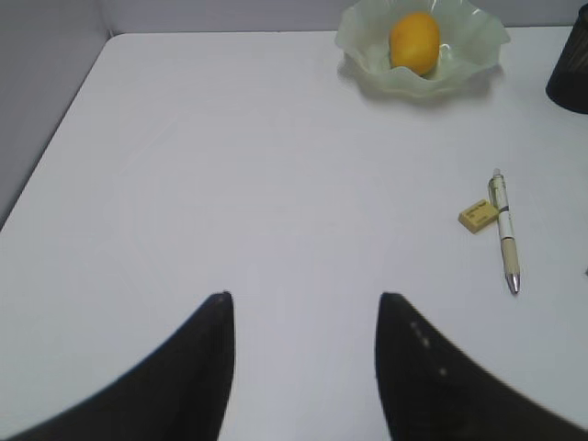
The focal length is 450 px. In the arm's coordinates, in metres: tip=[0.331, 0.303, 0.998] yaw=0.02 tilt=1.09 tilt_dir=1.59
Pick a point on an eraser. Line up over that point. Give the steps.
Eraser: pixel (477, 216)
Where the gripper would land: below the picture
Offset right in the picture ≈ 0.171 m
Offset up in the picture ≈ 0.221 m
Picture right, in the arm's axes = (cos(yaw), sin(yaw)) = (cos(0.02), sin(0.02)) = (1.000, 0.020)
Picture up, in the arm's axes = (-sin(yaw), cos(yaw)) = (-0.020, 1.000)
Move = offset right × picture right + offset up × picture up = 0.171 × (1.000, 0.020) + 0.221 × (-0.020, 1.000) = (0.167, 0.224) m
Target = tip + move = (0.331, 0.303) + (0.167, 0.224) = (0.498, 0.527) m
Length of the move = √(0.167² + 0.224²) = 0.279 m
Lined up already (within 0.02 m)? 0.279 ≥ 0.02, so no
